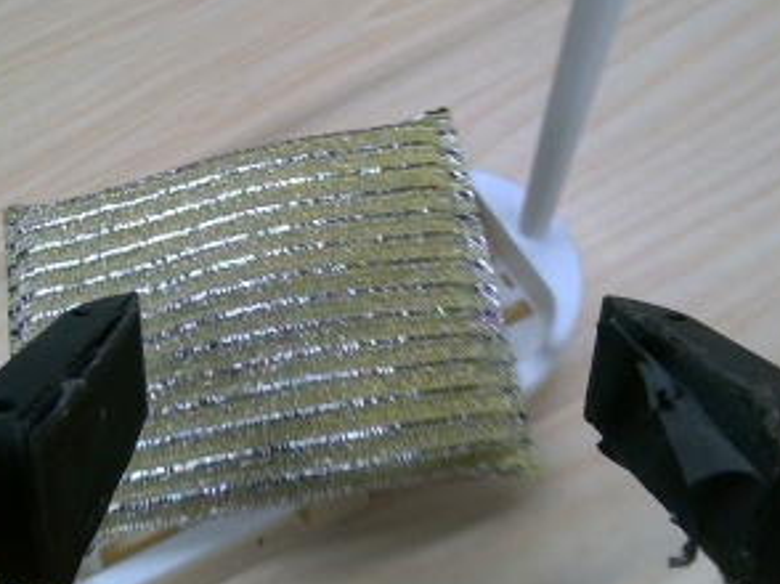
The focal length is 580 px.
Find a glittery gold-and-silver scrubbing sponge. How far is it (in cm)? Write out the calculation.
Pixel: (298, 250)
Opposite edges: (225, 159), (292, 500)
Size in the image = √((292 - 225)² + (500 - 159)²) = 348 px
Physical size ≈ 8.3 cm
Distance = focal length · physical size / size in the image = 580 · 8.3 / 348 = 13.8 cm
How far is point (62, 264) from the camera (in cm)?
14.5
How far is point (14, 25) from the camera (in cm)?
26.2
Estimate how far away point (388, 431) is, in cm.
12.0
